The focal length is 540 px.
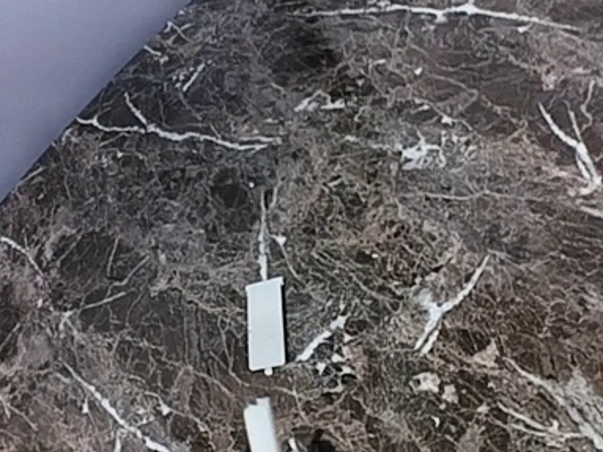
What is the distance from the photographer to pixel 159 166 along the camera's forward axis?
46.7 cm

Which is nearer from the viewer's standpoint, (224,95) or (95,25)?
(224,95)

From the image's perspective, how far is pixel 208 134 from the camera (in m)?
0.464

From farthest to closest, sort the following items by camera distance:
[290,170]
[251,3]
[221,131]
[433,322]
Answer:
[251,3]
[221,131]
[290,170]
[433,322]

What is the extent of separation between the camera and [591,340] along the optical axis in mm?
256

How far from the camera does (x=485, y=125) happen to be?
1.171ft

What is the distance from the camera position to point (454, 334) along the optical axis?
291 millimetres

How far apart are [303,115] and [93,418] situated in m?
0.284

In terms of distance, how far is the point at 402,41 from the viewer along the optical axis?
43.4 cm

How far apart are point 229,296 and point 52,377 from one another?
163mm

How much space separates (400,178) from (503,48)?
0.143m

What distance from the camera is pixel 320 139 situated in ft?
1.340

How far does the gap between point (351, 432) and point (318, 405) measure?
1.02 inches

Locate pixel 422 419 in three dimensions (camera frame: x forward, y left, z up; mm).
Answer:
(272, -65, -104)

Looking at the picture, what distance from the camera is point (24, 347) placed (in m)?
0.413

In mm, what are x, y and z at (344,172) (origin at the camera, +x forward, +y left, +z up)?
(383, -30, 38)

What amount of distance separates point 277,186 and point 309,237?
56mm

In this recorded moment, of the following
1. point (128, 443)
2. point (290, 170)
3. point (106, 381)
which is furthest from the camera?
point (290, 170)

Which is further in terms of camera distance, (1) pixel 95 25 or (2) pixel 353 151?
(1) pixel 95 25

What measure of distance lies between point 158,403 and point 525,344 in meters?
0.231

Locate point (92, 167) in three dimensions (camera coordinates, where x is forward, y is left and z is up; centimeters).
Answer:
(50.8, 20.9, 5.7)

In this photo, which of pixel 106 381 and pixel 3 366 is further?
pixel 3 366

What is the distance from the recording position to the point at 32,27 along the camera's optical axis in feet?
1.774
